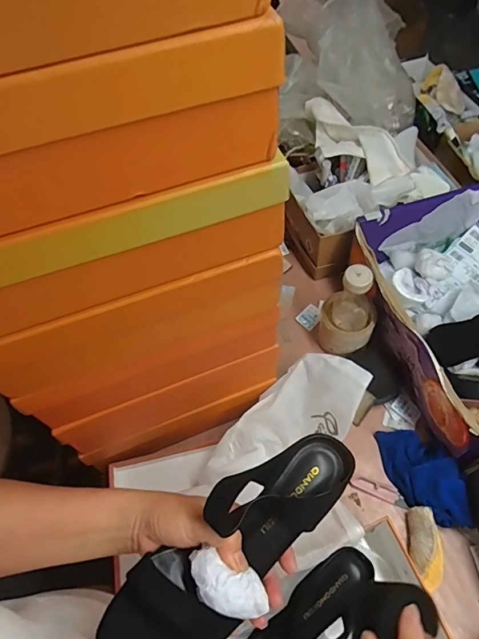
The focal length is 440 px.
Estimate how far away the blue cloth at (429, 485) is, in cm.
63.8
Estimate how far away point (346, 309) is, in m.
0.659
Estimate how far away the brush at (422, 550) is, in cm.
59.3
